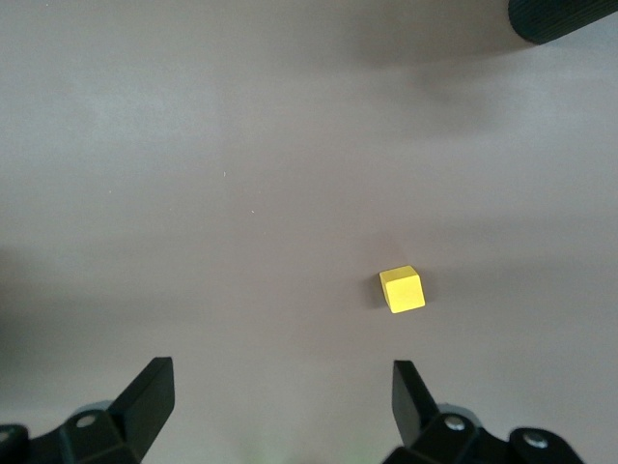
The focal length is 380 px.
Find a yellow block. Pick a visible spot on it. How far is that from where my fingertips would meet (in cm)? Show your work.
Where the fingertips would meet: pixel (286, 369), depth ~ 16.4 cm
Yellow block: pixel (402, 287), depth ~ 53.2 cm
Ahead = object depth - fingertip depth = 53.2 - 16.4 = 36.8 cm
Right of the fingertips ~ 14.0 cm
Down from the fingertips ~ 1.7 cm
Straight-line distance = sqrt(ahead**2 + right**2 + down**2) = sqrt(36.8**2 + 14.0**2 + 1.7**2) = 39.4 cm
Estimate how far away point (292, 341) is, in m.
0.604
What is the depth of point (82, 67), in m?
0.518
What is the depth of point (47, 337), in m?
0.606
